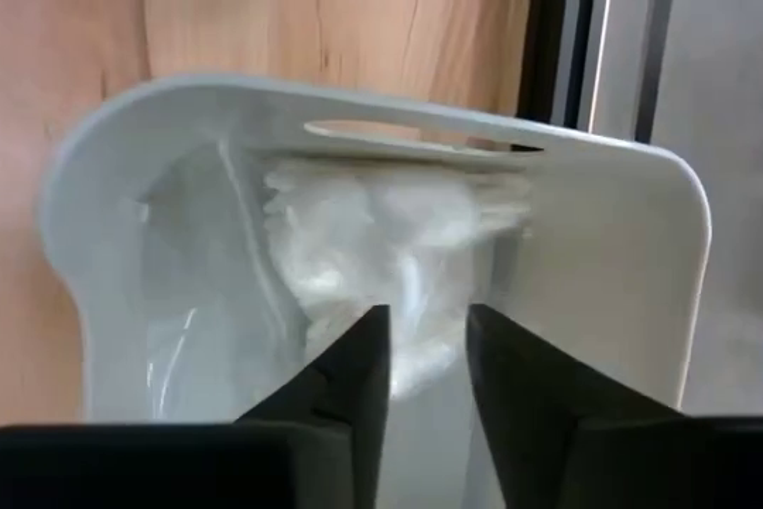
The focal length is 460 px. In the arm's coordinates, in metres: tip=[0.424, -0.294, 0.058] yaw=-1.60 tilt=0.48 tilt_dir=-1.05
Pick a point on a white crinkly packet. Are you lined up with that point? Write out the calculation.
White crinkly packet: pixel (368, 242)
Where the gripper would land: (397, 308)
Offset right in the image ≈ -0.009 m
Offset up in the image ≈ 0.019 m
Image right, in the arm's axes = (cos(yaw), sin(yaw)) = (cos(-1.60), sin(-1.60)) = (-0.029, -1.000)
Image up, in the arm's axes = (-sin(yaw), cos(yaw)) = (1.000, -0.029)
Move = offset right × image right + offset up × image up = -0.009 × (-0.029, -1.000) + 0.019 × (1.000, -0.029) = (0.019, 0.008) m
Goal = tip + move = (0.424, -0.294) + (0.019, 0.008) = (0.443, -0.286) m
Length of the move = √(0.019² + 0.008²) = 0.021 m
Lined up (within 0.02 m)? 0.021 ≥ 0.02, so no
